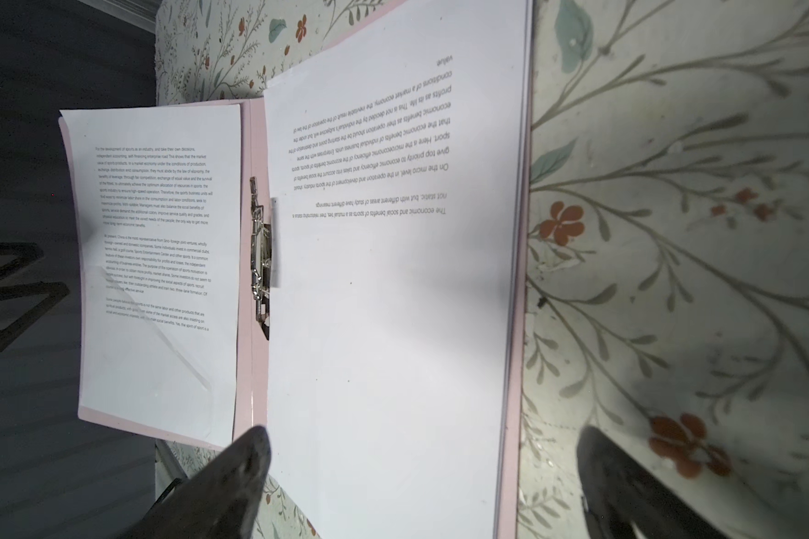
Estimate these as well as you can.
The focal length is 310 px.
If this photo were flipped vertically, which side would the metal clip at pixel column 261, row 232 be on, right or left? Answer in JSON.

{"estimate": "left"}

Which side of the metal clip at pixel column 261, row 232 is its near side to the gripper, right or left, as the camera sees it? Answer in JSON.

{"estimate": "right"}

